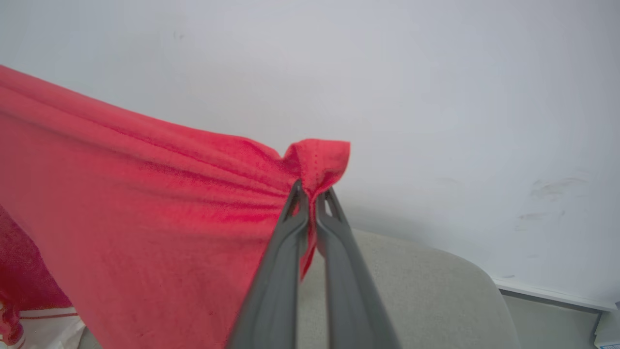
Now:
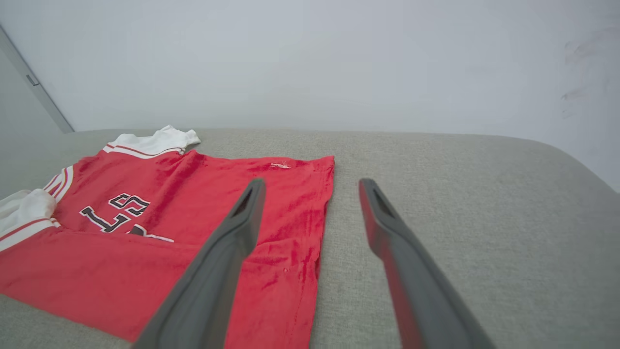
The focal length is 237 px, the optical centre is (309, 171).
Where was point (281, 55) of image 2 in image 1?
[243, 126]
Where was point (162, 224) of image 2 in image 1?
out of view
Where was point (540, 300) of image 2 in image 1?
out of view
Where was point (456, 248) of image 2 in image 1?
out of view
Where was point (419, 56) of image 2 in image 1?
[382, 158]
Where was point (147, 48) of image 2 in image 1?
[92, 83]
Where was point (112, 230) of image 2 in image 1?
out of view
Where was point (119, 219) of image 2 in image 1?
out of view
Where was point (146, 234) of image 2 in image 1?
out of view
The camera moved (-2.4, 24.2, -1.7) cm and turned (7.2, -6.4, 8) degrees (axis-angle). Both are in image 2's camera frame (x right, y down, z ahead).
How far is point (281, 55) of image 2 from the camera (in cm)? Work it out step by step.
In image 1: (243, 126)
Lens distortion: small
Without the rotation = (243, 126) rotated by (-7.2, 6.4, -8) degrees = (268, 164)
Shift in y = 164 - 55 = 109 px
Pixels from centre = 164 - 171 = -7 px
Depth = (focal length · move down - pixels from centre · move ahead) / shift = (237 · 24.2 - (-7) · (-1.7)) / 109 = (5735.4 - 11.9) / 109 = 5723.5 / 109 = 52.5 cm
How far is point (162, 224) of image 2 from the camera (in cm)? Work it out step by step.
In image 1: out of view, so can't triangulate
Depth ≈ 25.9 cm
